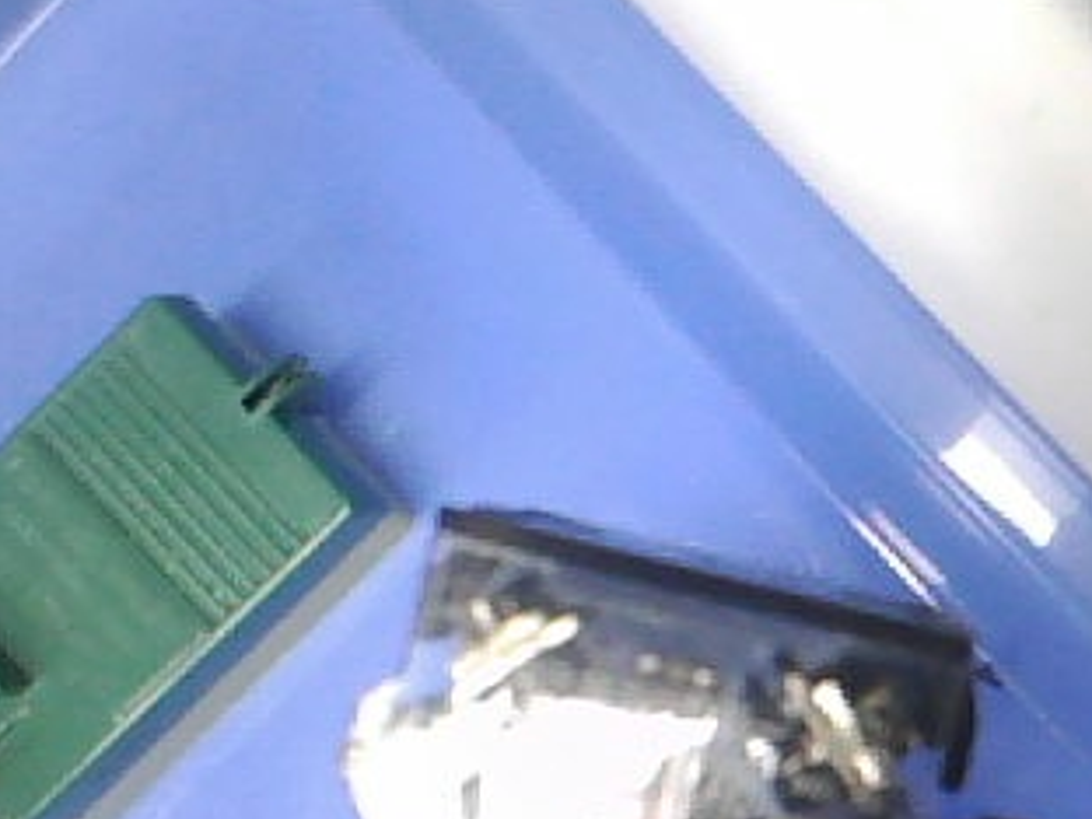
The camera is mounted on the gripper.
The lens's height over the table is 260 mm.
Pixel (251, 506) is 27 mm above the table.
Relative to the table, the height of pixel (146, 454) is 29 mm.
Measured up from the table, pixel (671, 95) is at 27 mm.
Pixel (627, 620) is 155 mm above the table.
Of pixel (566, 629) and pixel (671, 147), pixel (671, 147) is lower.
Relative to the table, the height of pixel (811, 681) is 155 mm.
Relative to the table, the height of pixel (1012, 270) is 0 mm.
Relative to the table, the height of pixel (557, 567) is 154 mm.
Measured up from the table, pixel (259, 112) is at 0 mm.
